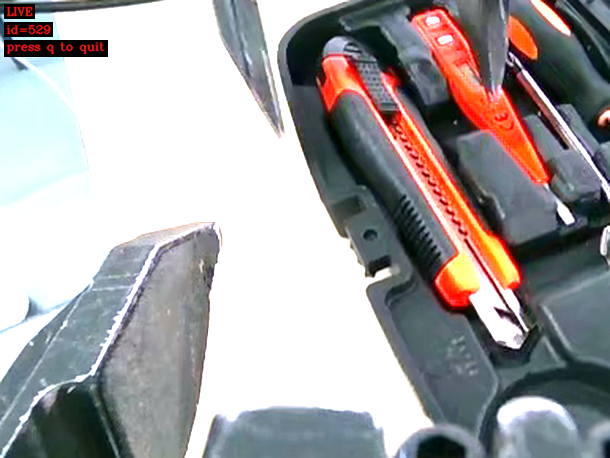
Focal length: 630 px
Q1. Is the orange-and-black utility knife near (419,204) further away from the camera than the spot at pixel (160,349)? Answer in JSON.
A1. {"value": true}

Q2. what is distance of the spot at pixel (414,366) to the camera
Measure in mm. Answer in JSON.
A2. {"value_mm": 185}

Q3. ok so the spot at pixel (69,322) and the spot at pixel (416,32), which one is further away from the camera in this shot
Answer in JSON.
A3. {"value": "spot at pixel (416,32)"}

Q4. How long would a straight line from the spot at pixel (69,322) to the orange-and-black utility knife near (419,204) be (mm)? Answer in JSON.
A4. {"value_mm": 162}

